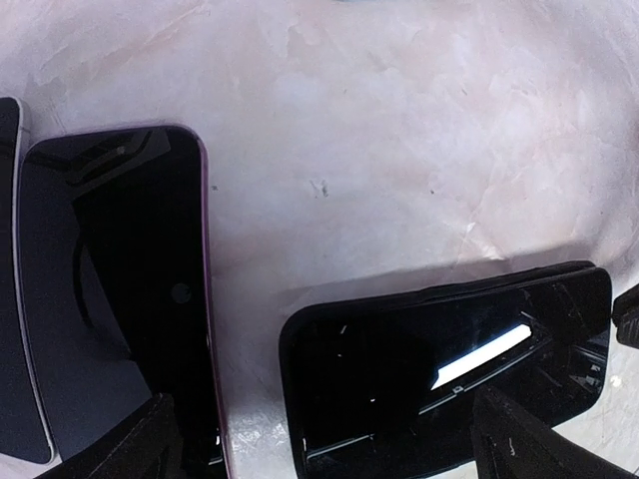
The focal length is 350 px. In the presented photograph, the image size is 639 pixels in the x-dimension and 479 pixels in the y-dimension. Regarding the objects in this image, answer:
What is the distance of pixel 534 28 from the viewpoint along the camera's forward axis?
0.458 ft

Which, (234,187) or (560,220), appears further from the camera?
(560,220)

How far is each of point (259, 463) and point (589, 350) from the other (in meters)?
0.151

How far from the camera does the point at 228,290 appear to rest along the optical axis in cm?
11.4

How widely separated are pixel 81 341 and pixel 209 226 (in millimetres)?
61

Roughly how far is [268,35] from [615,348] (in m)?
0.243

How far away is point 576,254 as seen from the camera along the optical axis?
5.57 inches

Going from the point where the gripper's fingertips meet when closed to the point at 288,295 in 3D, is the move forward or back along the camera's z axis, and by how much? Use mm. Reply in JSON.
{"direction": "forward", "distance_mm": 23}

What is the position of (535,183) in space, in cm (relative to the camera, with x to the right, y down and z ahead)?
(9.6, -2.5, 13.6)

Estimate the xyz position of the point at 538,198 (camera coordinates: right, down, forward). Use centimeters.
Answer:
(9.7, -1.9, 13.6)

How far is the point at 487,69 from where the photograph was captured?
0.132 m

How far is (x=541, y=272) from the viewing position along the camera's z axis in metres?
0.126

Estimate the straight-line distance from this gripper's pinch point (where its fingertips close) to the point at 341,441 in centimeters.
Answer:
2.5

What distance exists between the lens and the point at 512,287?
4.60 inches

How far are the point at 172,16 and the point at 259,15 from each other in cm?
3.4

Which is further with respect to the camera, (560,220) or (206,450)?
(560,220)

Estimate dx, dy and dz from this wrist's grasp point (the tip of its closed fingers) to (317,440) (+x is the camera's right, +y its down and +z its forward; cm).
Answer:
(-0.2, 1.7, 1.3)

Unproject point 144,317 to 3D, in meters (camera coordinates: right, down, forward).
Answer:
(-0.056, 0.025, 0.101)

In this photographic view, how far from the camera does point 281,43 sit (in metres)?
0.117

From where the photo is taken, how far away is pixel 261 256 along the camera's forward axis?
116mm

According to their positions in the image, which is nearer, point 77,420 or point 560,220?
point 77,420

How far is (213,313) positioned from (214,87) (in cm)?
7.9

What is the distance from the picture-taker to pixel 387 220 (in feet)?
0.405

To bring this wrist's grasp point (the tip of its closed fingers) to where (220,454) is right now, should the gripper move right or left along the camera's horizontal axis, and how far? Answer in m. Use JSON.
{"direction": "left", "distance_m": 0.037}
